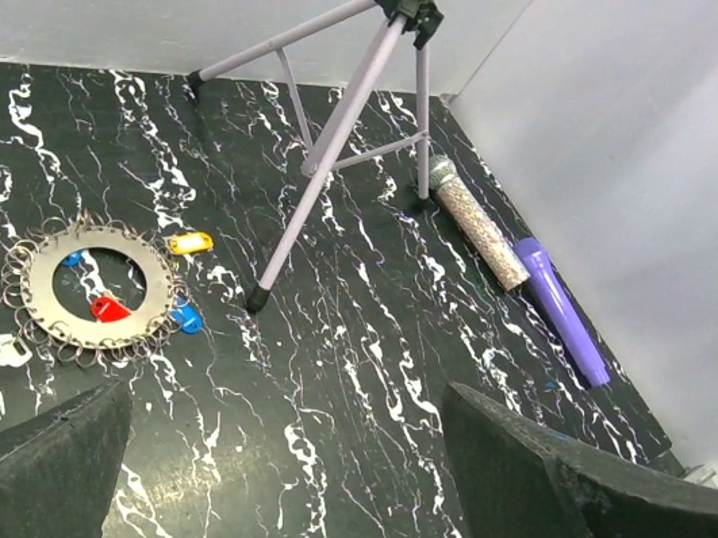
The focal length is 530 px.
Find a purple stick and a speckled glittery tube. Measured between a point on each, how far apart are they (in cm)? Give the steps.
Purple stick: pixel (532, 253), depth ≈ 76.3 cm
Speckled glittery tube: pixel (483, 233), depth ≈ 76.1 cm
Offset across the image ≈ 7.7 cm
Depth offset = 76.3 - 76.1 = 0.2 cm
Straight-line distance = √(offset across the image² + depth offset²) = √(7.7² + 0.2²) = 7.7 cm
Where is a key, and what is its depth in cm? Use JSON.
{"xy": [11, 354], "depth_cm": 44.6}
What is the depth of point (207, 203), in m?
0.619
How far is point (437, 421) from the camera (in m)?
0.599
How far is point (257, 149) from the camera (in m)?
0.701
